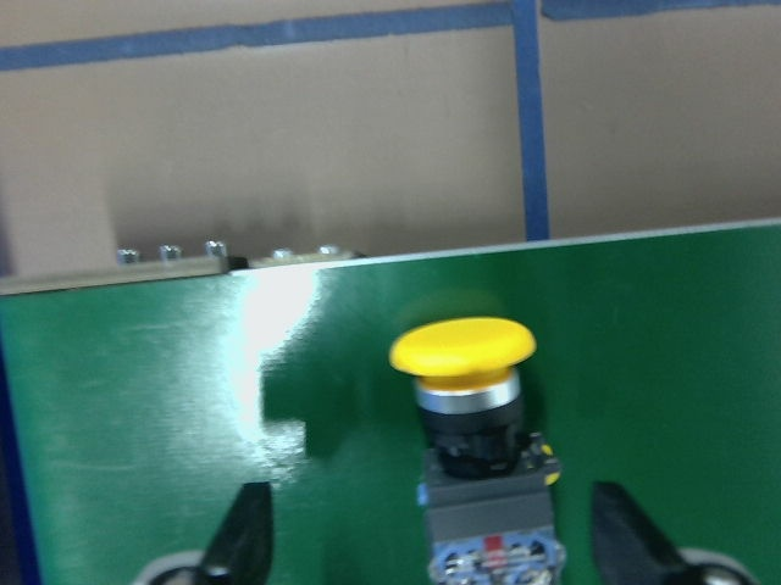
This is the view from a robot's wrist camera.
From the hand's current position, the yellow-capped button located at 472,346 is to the right.
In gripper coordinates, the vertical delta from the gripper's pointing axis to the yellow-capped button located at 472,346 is 4 centimeters up.
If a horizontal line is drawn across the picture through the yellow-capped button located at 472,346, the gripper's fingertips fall below it.
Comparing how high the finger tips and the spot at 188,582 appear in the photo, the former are higher.
